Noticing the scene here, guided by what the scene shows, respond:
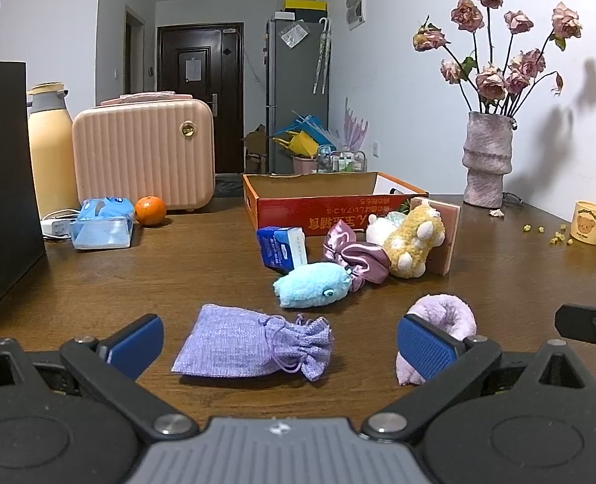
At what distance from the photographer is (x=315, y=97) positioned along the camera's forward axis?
10.531 feet

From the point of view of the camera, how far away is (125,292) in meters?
0.433

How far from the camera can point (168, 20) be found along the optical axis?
13.548 feet

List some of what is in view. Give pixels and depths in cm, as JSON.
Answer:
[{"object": "lilac woven drawstring pouch", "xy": [252, 346], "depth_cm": 29.4}]

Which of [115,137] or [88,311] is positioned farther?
[115,137]

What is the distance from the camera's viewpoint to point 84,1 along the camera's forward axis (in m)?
2.104

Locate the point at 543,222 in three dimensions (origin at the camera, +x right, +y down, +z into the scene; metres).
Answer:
(0.605, -0.040, 0.760)

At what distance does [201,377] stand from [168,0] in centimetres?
529.1

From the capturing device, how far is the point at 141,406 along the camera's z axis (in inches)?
2.53

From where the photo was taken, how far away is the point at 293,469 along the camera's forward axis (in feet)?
0.164

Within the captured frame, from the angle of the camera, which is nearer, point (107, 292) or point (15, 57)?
point (107, 292)

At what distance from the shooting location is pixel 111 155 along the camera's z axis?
2.214ft

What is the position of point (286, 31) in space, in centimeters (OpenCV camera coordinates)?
(-8.6, -189.6, 293.2)

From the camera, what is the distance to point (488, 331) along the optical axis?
370 millimetres

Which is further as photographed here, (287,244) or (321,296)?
(287,244)

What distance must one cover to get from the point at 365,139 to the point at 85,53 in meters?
2.284

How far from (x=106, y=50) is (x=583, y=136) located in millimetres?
3314

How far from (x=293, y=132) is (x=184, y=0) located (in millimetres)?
2943
